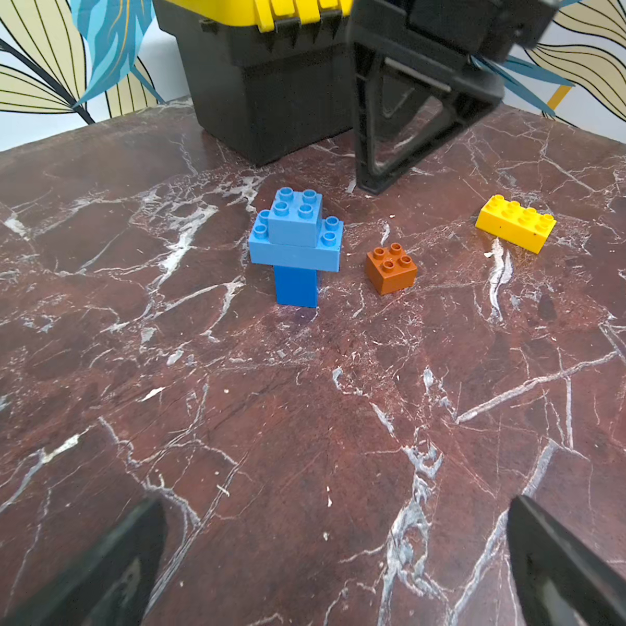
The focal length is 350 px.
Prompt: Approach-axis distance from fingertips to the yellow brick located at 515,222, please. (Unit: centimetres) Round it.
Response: 27

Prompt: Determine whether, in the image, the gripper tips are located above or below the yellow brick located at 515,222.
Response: below

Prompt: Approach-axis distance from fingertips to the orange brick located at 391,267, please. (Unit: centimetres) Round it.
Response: 20

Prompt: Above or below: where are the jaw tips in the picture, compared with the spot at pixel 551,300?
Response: below

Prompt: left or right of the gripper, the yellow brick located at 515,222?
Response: right

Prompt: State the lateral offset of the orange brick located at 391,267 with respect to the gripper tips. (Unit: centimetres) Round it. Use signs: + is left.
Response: -5

